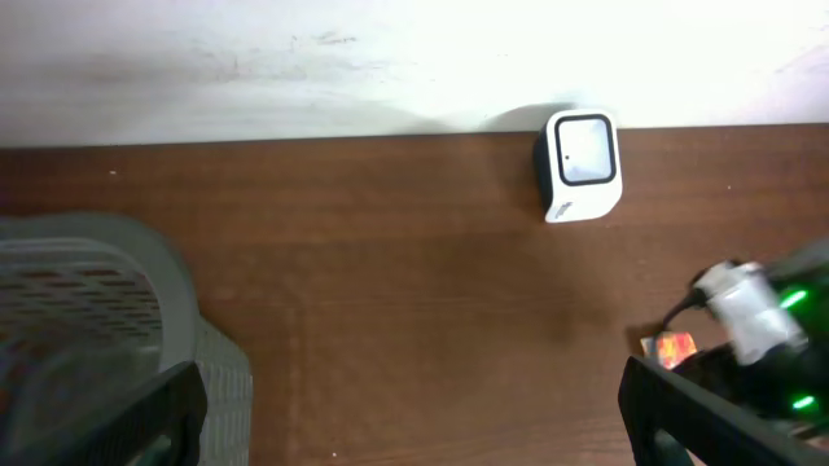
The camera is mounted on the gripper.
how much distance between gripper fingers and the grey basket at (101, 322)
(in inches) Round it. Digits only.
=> 17
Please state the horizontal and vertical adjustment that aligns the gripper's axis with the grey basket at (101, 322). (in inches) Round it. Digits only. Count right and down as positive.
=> [-12, 7]
